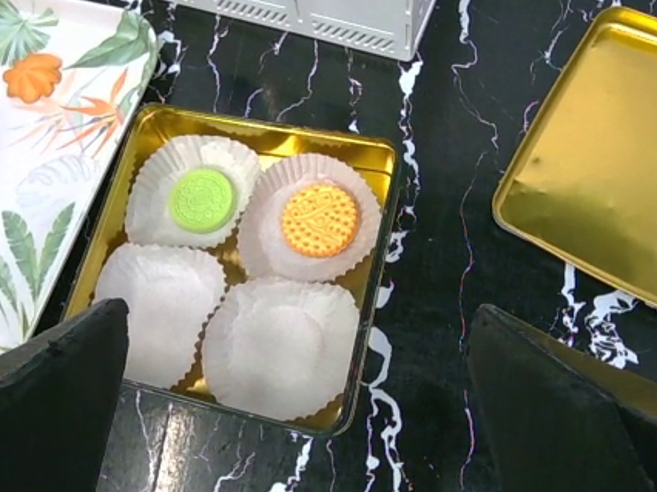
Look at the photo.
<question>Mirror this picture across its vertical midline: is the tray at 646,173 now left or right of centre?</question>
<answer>left</answer>
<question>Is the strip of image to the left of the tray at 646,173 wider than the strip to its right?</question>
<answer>yes</answer>
